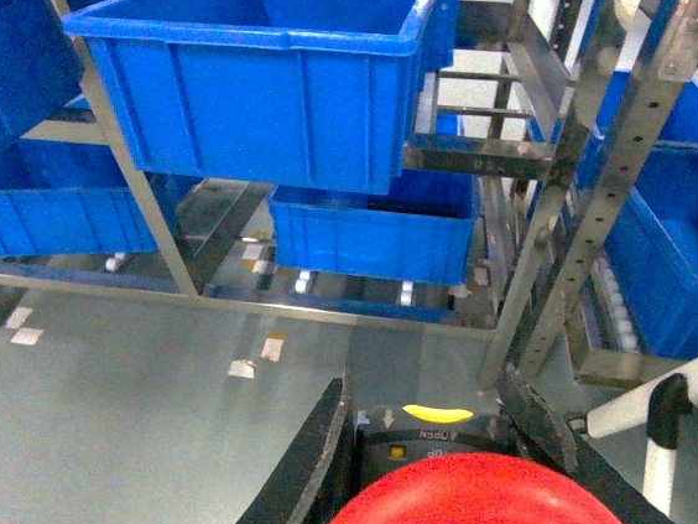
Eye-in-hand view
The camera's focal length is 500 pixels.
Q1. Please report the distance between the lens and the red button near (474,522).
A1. 6.0 centimeters

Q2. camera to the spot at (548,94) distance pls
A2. 89.3 centimeters

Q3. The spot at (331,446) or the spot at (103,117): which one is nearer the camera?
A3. the spot at (331,446)

